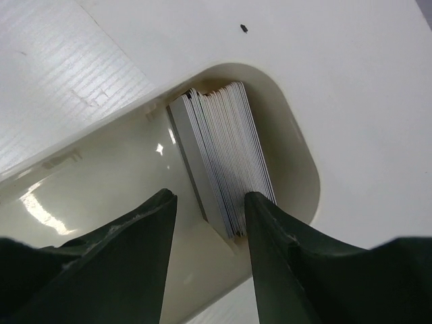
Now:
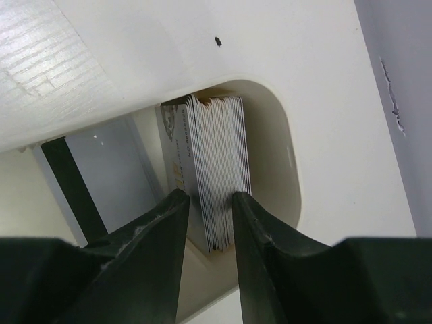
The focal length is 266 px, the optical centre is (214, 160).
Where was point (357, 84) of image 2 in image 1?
[407, 40]
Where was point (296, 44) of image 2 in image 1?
[326, 13]
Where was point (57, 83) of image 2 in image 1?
[109, 93]
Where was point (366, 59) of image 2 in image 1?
[416, 10]
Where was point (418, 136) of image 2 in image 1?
out of view
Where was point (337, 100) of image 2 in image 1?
[384, 62]
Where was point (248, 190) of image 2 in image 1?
moved
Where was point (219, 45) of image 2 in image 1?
[245, 32]
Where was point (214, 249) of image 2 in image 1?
moved
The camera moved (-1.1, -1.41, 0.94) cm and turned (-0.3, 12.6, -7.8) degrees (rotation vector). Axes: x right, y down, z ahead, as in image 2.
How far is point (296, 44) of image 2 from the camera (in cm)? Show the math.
Match in image 1: (326, 13)
Lens distortion: small
Corrected for the turn = (326, 13) rotated by (0.3, -12.6, 7.8) degrees = (280, 33)
Shift in x = 280 − 296 = -16 px
Pixels from centre = 280 − 214 = 66 px
Depth = (focal length × move right − pixels from centre × move ahead) / shift = (266 × (-1.1) − 66 × 0.94) / (-16) = (-292.6 − 62.04) / (-16) = -354.64 / (-16) = 22.2 cm
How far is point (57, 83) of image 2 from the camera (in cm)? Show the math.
Match in image 1: (109, 93)
Lens distortion: small
Corrected for the turn = (109, 93) rotated by (0.3, -12.6, 7.8) degrees = (46, 64)
Shift in y = 64 − 83 = -19 px
Pixels from centre = 64 − 160 = -96 px
Depth = (focal length × move down − pixels from centre × move ahead) / shift = (266 × (-1.41) − (-96) × 0.94) / (-19) = (-375.06 − (-90.24)) / (-19) = -284.82 / (-19) = 15.0 cm
